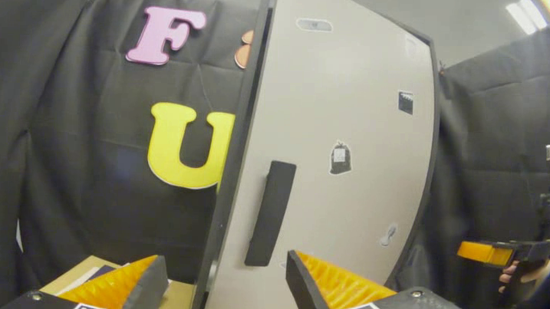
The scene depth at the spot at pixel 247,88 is 35 cm.
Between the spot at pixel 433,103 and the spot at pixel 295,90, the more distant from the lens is the spot at pixel 433,103.
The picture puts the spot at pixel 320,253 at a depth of 39 cm.
